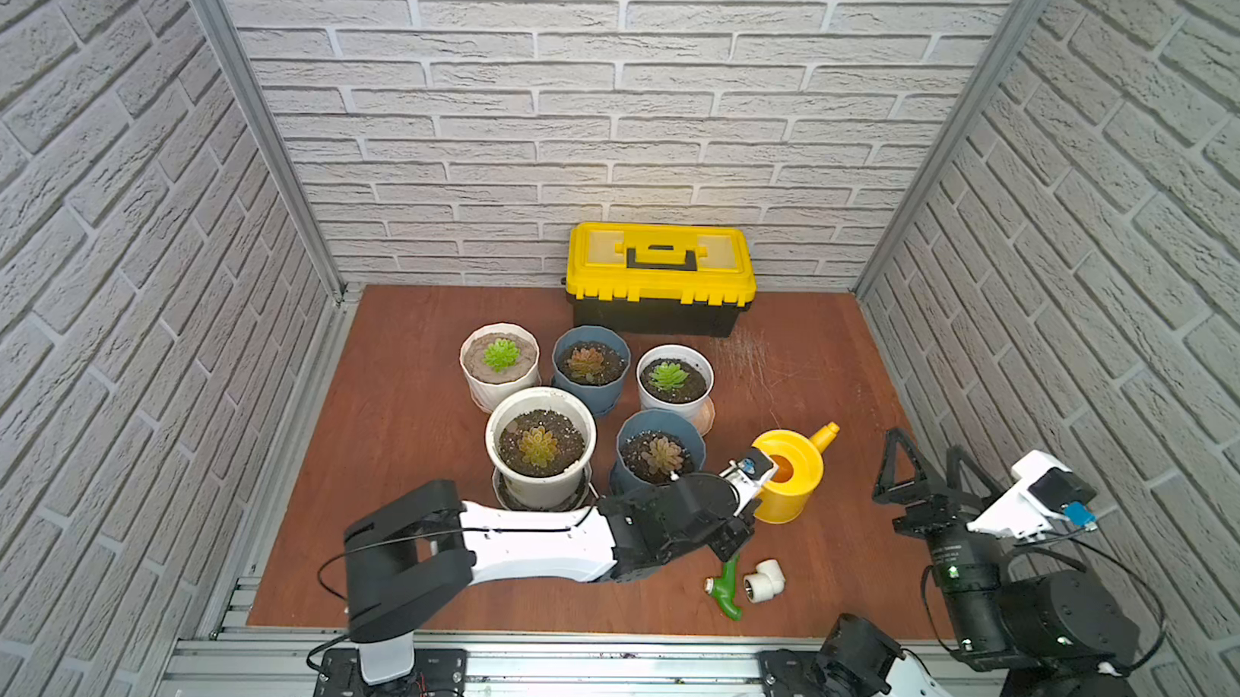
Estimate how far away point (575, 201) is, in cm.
109.6
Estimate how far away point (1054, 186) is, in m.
0.769
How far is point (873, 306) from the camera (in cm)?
124.6
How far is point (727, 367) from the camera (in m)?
1.096
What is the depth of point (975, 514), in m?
0.507
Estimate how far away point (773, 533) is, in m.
0.898
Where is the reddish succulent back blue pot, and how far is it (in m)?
(585, 362), 0.964 m
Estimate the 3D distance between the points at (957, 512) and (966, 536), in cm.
3.1
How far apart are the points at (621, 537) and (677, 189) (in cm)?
72.3
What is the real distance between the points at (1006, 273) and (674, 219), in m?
0.557
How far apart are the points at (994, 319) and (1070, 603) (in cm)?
59.6
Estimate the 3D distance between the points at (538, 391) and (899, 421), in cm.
68.0
